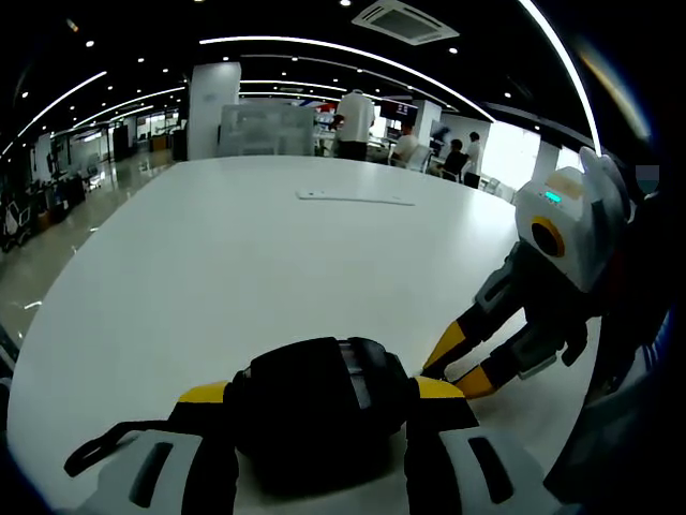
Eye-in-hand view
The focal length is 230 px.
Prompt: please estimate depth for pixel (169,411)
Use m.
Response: 0.104 m

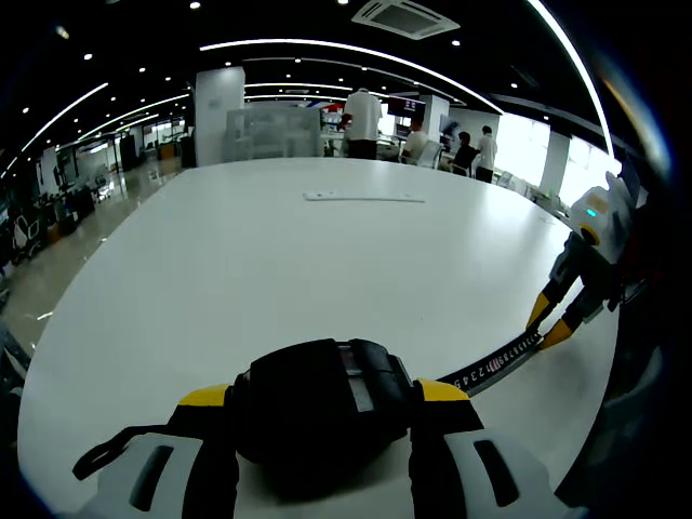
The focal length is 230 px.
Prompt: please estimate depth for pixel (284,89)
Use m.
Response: 4.829 m

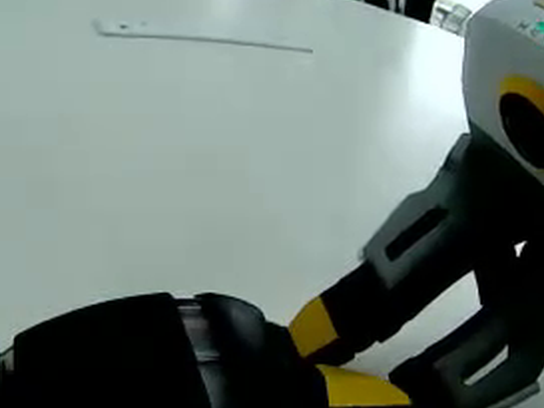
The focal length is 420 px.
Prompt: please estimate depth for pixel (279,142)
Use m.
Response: 0.303 m

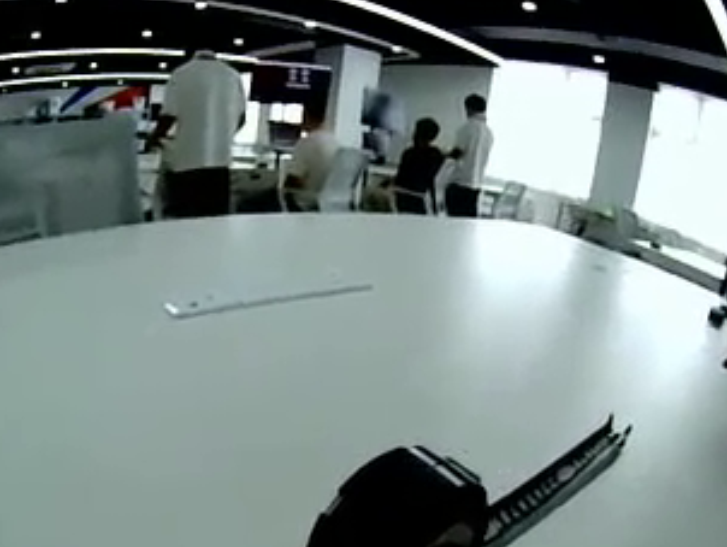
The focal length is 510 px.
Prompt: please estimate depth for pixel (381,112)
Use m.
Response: 7.011 m

